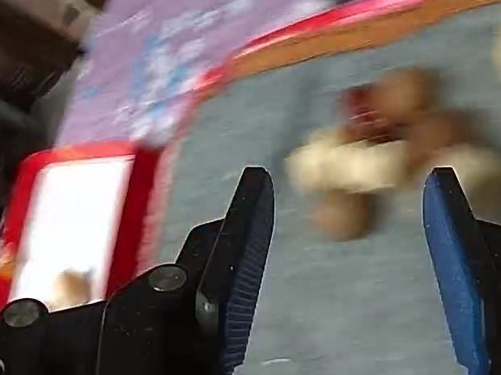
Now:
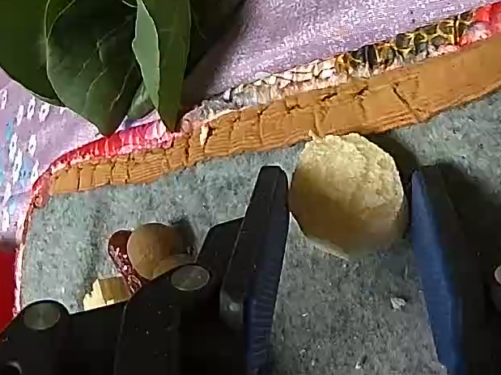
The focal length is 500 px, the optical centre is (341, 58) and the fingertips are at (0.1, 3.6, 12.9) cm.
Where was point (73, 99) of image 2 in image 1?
out of view
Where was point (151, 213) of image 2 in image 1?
[385, 71]
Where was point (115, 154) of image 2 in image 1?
[335, 26]
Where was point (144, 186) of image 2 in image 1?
[375, 49]
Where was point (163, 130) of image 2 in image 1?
out of view
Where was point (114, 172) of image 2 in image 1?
[333, 41]
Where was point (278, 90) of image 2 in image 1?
out of view
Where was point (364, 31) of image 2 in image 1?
out of view
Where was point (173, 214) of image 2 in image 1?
[415, 67]
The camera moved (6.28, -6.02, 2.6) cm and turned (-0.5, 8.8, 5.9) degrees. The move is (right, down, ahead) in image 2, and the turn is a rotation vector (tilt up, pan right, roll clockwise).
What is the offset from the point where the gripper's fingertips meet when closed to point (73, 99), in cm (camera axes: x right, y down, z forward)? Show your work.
In image 1: out of view, so can't triangulate
Estimated depth: about 19.9 cm
Right of the camera: about -11.9 cm
Down from the camera: about 1.8 cm
Offset = (right, down, depth) - fingertips = (-11.9, 1.8, 19.9) - (0.1, 3.6, 12.9) = (-12.0, -1.8, 7.0) cm
Between the fingers? no
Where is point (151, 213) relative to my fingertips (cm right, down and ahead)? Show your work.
In image 1: (385, 71)
Lens distortion: too large to triangulate
Estimated depth: about 18.8 cm
Right of the camera: about -7.8 cm
Down from the camera: about 6.4 cm
Offset = (right, down, depth) - fingertips = (-7.8, 6.4, 18.8) - (0.1, 3.6, 12.9) = (-7.9, 2.8, 5.9) cm
Between the fingers? no
